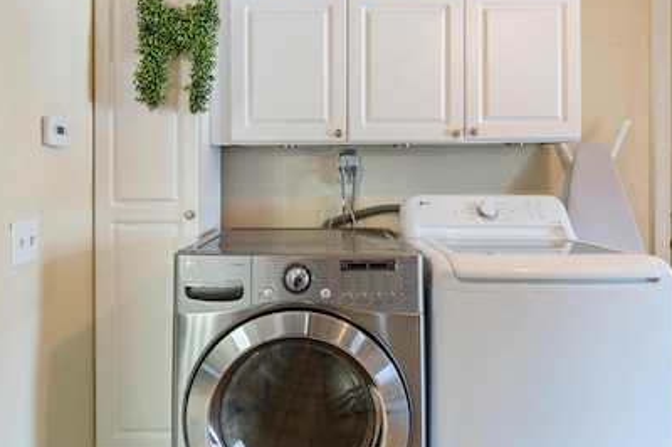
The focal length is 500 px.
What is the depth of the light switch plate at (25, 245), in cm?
137.0
